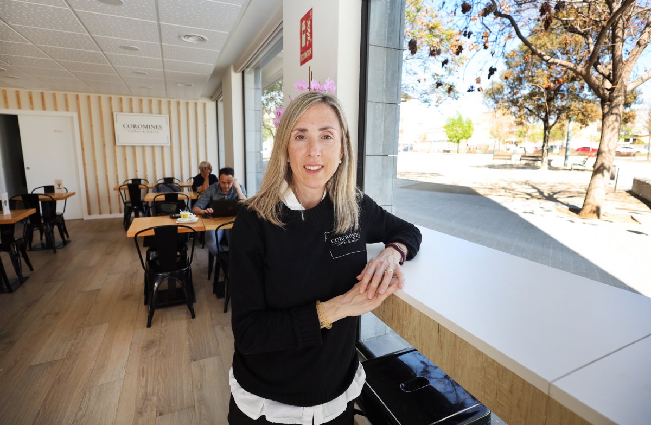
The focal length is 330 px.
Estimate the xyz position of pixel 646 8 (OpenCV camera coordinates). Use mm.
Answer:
(989, -628, 1022)

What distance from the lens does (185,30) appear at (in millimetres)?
3609

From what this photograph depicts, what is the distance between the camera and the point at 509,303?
981 millimetres

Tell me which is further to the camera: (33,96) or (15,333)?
(33,96)

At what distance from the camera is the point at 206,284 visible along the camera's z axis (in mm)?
4215

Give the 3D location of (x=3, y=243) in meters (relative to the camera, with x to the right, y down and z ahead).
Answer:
(-3.88, 0.37, 4.01)

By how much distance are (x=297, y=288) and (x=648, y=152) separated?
1.21 meters

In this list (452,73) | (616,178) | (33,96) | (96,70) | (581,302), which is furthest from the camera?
(33,96)

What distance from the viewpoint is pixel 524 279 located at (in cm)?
115

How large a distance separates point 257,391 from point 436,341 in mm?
600

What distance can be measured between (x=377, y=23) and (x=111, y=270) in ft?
15.1

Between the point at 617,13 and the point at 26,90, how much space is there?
974 cm

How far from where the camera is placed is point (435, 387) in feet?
5.06

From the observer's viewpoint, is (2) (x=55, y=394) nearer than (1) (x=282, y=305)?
No

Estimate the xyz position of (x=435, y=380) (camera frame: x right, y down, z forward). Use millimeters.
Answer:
(525, 799, 1579)

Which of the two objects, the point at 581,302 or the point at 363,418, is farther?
the point at 363,418

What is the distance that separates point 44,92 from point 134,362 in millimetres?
7565

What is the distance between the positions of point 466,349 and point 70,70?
268 inches

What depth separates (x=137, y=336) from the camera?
3012mm

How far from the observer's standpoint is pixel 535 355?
2.40 feet

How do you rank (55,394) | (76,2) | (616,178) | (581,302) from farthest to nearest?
(76,2)
(55,394)
(616,178)
(581,302)

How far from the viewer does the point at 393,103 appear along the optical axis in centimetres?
238

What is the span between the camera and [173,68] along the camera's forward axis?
5230 millimetres
